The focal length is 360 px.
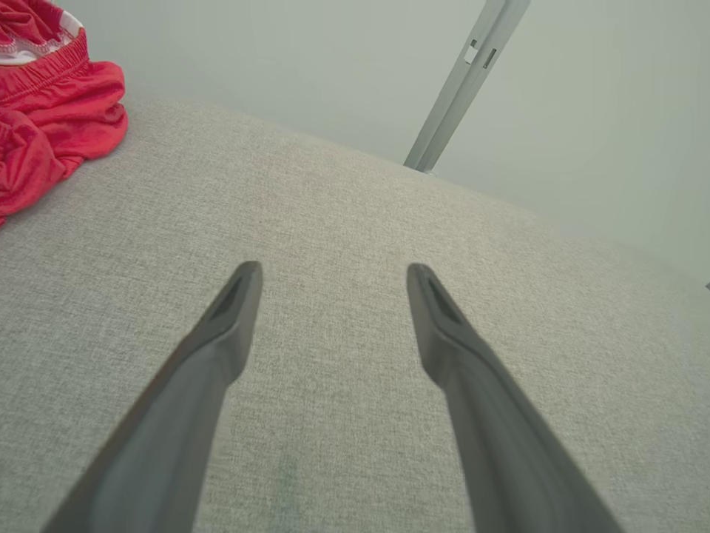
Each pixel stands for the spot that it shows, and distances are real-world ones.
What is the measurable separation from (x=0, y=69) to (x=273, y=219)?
21.8cm

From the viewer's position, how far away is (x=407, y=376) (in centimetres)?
21.8

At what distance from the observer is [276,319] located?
208mm

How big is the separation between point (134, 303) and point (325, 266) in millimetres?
122

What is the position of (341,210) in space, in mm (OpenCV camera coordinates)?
(-12, -48, 310)

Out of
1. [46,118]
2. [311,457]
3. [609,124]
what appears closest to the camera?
[311,457]

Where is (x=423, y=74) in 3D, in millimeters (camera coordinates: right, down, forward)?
(127, -359, 670)

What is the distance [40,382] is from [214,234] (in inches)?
4.91

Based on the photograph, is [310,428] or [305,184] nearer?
[310,428]

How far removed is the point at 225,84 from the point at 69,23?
43.9cm

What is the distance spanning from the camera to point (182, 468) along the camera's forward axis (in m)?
0.058

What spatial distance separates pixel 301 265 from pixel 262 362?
0.255ft

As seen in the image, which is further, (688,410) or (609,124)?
(609,124)

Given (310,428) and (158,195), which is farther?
(158,195)

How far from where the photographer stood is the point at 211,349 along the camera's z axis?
0.073 m

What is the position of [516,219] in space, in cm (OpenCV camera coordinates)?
(19.5, -5.8, 45.2)

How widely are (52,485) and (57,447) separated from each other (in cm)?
1.4

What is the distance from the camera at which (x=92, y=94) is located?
239mm

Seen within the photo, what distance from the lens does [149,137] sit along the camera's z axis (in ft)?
0.944

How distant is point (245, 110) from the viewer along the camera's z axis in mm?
691

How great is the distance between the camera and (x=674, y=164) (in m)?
0.834

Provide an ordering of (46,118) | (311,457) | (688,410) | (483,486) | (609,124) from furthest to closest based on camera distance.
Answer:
1. (609,124)
2. (688,410)
3. (46,118)
4. (311,457)
5. (483,486)

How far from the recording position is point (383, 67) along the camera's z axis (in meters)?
0.658
